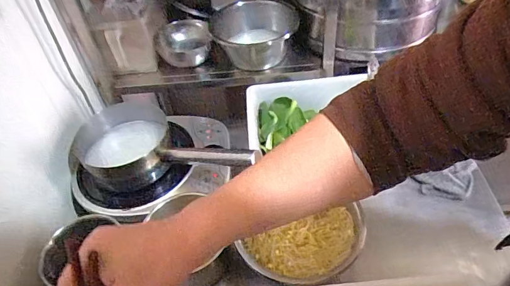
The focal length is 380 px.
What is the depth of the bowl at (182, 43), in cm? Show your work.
Endpoints: (154, 40), (211, 40)
Physical span ≈ 14.2 cm
Apparent span = 211 − 154 = 57 px
Distance = focal length × physical span ÷ apparent span = 380 × 14.2 ÷ 57 = 94.7 cm
